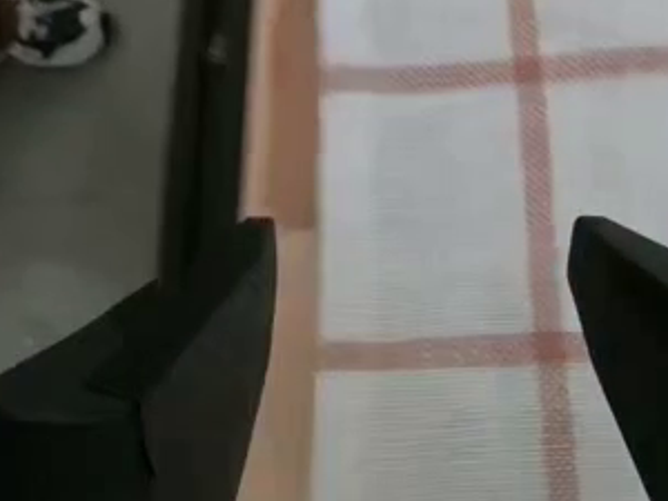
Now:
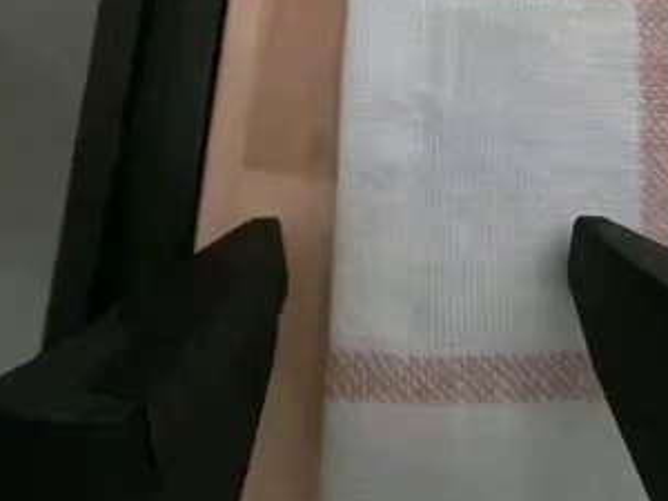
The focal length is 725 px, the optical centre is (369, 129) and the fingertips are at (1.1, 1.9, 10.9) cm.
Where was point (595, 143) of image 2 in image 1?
[492, 193]
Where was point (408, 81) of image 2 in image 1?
[362, 164]
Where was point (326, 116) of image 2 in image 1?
[311, 193]
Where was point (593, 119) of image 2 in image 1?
[490, 176]
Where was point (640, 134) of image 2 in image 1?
[523, 184]
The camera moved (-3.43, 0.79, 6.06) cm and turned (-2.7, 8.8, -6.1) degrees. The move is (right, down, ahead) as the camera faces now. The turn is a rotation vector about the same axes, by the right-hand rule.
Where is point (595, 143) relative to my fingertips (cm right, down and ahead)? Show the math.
Same point in image 1: (492, 193)
Lens distortion: small
With the camera's turn undone = (492, 193) rotated by (2.7, -8.8, 6.1) degrees = (374, 165)
Disparity in x = 374 - 595 = -221 px
Pixels from centre = 374 - 369 = 5 px
Depth = (focal length * move right - pixels from centre * move ahead) / disparity = (725 * (-3.43) - 5 * 6.06) / (-221) = (-2486.75 - 30.3) / (-221) = -2517.05 / (-221) = 11.4 cm
Right of the camera = (x - centre x) * depth / focal length = (595 - 369) * 11.4 / 725 = 3.6 cm
Down from the camera = (y - centre y) * depth / focal length = (143 - 129) * 11.4 / 725 = 0.2 cm
From the fingertips = (right, down, depth) - fingertips = (3.6, 0.2, 11.4) - (1.1, 1.9, 10.9) = (2.5, -1.7, 0.5) cm
Between the fingers? maybe
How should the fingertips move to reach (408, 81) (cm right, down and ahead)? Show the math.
Same point in image 1: (362, 164)
Lens distortion: small
With the camera's turn undone = (362, 164) rotated by (2.7, -8.8, 6.1) degrees = (248, 123)
Disparity in x = 248 - 408 = -160 px
Pixels from centre = 248 - 369 = -121 px
Depth = (focal length * move right - pixels from centre * move ahead) / disparity = (725 * (-3.43) - (-121) * 6.06) / (-160) = (-2486.75 - (-733.26)) / (-160) = -1753.49 / (-160) = 11.0 cm
Right of the camera = (x - centre x) * depth / focal length = (408 - 369) * 11.0 / 725 = 0.6 cm
Down from the camera = (y - centre y) * depth / focal length = (81 - 129) * 11.0 / 725 = -0.7 cm
From the fingertips = (right, down, depth) - fingertips = (0.6, -0.7, 11.0) - (1.1, 1.9, 10.9) = (-0.5, -2.6, 0.1) cm
Between the fingers? no
